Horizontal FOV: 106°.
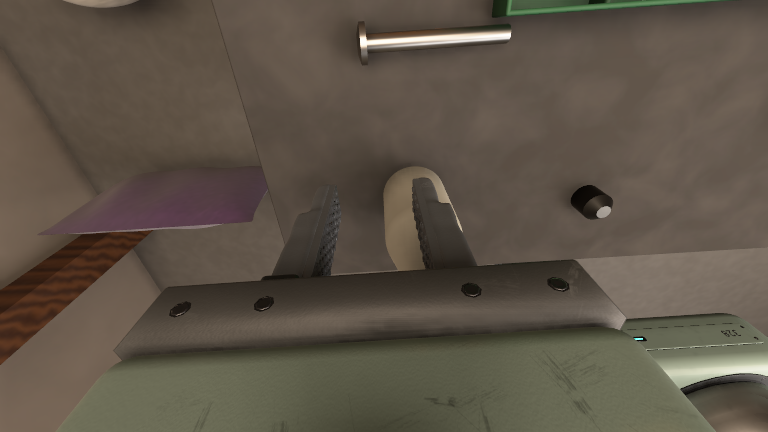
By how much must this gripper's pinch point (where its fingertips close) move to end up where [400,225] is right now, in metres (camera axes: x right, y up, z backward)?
(0.016, -0.017, -0.032)

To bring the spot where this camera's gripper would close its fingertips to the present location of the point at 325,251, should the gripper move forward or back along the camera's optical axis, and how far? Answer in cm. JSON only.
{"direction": "back", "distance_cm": 4.6}

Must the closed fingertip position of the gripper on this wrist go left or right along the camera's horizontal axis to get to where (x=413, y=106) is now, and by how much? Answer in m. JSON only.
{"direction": "right", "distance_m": 0.028}

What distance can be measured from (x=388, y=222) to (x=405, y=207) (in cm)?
1.8

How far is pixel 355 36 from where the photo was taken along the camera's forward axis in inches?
8.21

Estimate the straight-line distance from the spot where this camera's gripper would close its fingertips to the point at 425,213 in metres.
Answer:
0.044

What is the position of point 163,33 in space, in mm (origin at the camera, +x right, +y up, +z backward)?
(-646, 535, -858)

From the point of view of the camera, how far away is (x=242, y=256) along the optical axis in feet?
4.274

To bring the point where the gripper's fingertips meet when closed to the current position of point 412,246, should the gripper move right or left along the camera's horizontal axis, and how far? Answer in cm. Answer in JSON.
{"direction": "right", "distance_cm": 2.2}

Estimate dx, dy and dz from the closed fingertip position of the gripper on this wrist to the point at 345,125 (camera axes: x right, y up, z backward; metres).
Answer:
(-0.027, 0.064, -0.078)

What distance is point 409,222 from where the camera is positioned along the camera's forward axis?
0.629ft

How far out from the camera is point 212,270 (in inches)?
52.83

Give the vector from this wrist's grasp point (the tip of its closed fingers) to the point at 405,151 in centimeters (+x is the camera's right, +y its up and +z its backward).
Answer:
(2.3, 4.5, -9.1)

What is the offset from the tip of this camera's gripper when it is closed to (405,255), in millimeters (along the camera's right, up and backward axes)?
(18, -35, -18)

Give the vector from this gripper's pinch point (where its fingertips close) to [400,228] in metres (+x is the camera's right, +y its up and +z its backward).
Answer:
(0.015, -0.019, -0.030)

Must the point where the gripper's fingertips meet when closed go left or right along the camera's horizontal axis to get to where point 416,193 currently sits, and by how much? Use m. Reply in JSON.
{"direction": "right", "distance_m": 0.020}

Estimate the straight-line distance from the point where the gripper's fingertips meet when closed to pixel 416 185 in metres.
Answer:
0.026

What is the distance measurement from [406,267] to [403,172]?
10.1cm

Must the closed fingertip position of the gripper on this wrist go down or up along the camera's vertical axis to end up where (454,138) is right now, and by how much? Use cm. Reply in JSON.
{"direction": "up", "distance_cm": 5.5}
